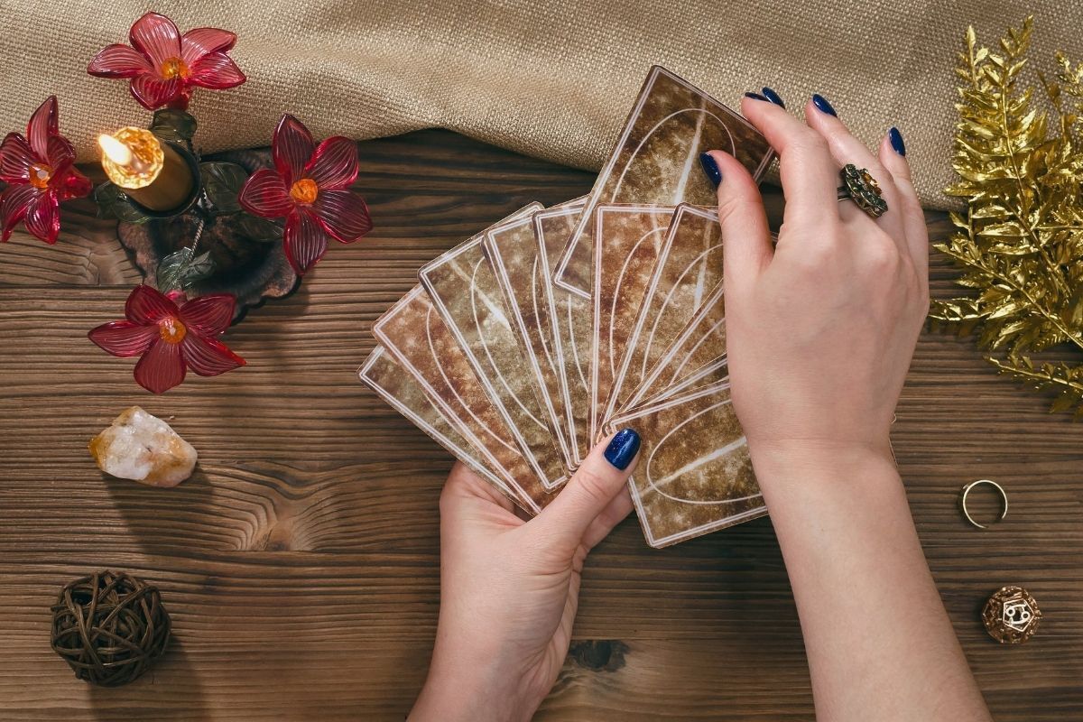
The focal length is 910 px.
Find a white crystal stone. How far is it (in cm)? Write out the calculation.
Pixel: (143, 450)
Edges: (92, 439), (195, 465)
Apparent size = √((195 − 92)² + (465 − 439)²) = 106 px
True size ≈ 5.0 cm
Depth = focal length × true size / apparent size = 910 × 5.0 / 106 = 42.9 cm
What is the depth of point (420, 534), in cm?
44.9
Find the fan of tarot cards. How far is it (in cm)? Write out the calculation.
Pixel: (590, 330)
Edges: (503, 493), (714, 99)
Apparent size = √((714 − 503)² + (493 − 99)²) = 447 px
True size ≈ 20.7 cm
Depth = focal length × true size / apparent size = 910 × 20.7 / 447 = 42.1 cm
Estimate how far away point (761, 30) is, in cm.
44.4
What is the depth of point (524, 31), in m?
0.45
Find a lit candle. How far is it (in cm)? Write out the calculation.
Pixel: (146, 169)
Edges: (98, 135), (188, 199)
Apparent size = √((188 − 98)² + (199 − 135)²) = 110 px
True size ≈ 4.2 cm
Depth = focal length × true size / apparent size = 910 × 4.2 / 110 = 34.7 cm
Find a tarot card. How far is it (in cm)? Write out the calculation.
Pixel: (494, 348)
Edges: (450, 251), (554, 487)
Apparent size = √((554 − 450)² + (487 − 251)²) = 258 px
True size ≈ 12.0 cm
Depth = focal length × true size / apparent size = 910 × 12.0 / 258 = 42.3 cm
